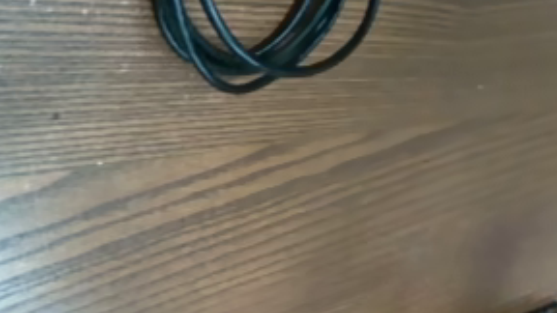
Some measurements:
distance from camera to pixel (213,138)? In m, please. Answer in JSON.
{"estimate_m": 0.302}

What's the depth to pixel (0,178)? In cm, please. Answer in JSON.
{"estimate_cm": 24.5}

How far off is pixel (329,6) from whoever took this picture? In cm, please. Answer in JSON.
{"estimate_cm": 29.7}

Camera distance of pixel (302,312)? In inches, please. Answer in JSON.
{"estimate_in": 15.4}

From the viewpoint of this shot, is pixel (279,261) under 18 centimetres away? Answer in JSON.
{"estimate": false}

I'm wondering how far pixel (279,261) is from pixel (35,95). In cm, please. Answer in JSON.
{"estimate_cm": 17.5}

